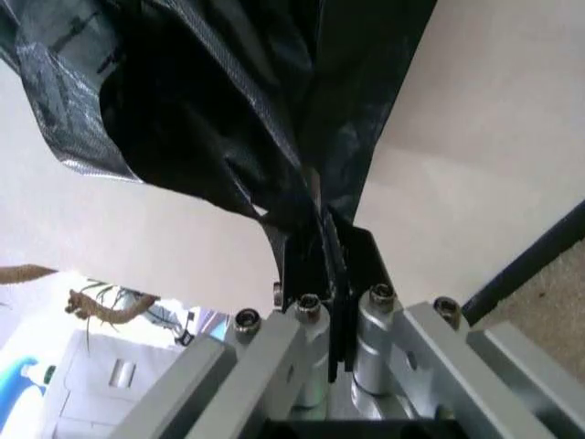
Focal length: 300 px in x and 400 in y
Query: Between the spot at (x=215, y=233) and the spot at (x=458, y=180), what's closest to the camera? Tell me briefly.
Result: The spot at (x=458, y=180), by the look of it.
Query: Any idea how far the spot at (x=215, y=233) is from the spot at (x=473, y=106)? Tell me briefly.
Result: roughly 16.1 in
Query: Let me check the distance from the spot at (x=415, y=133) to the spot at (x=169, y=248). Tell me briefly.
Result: Best guess: 17.3 in.
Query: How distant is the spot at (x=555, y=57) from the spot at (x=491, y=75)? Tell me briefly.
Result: Around 2.4 in, point to point.
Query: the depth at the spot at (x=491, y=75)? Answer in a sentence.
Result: The camera is 13.1 in from the spot at (x=491, y=75).
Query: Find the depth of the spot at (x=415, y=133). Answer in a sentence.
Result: Its depth is about 15.1 in.
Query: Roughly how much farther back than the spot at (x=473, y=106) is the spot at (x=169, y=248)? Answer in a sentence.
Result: That's about 7.7 in.
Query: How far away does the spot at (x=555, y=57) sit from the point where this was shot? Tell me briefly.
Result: About 12.5 in.
